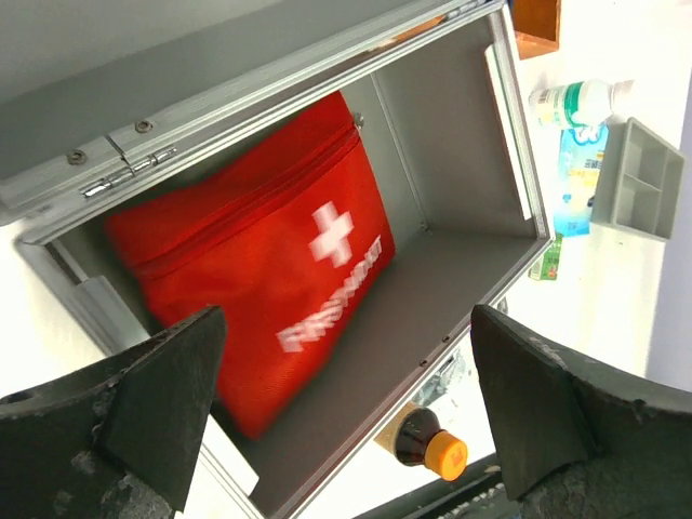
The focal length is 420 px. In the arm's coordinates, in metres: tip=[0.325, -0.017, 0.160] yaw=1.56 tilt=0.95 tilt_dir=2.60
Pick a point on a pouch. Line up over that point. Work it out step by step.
Pouch: pixel (270, 281)
Spot straight below the gripper: (237, 278)
Offset right in the image ≈ 0.019 m
Offset up in the image ≈ -0.003 m
Image right, in the arm's axes = (cos(yaw), sin(yaw)) = (cos(1.56), sin(1.56)) = (0.011, 1.000)
Image up, in the arm's axes = (-sin(yaw), cos(yaw)) = (-1.000, 0.011)
Move = offset right × image right + offset up × image up = 0.019 × (0.011, 1.000) + (-0.003) × (-1.000, 0.011) = (0.003, 0.019) m
Goal = tip + move = (0.325, -0.017) + (0.003, 0.019) = (0.328, 0.002) m
Distance to move = √(0.003² + 0.019²) = 0.019 m
Lined up already (within 0.02 m)? 0.019 < 0.02, so yes
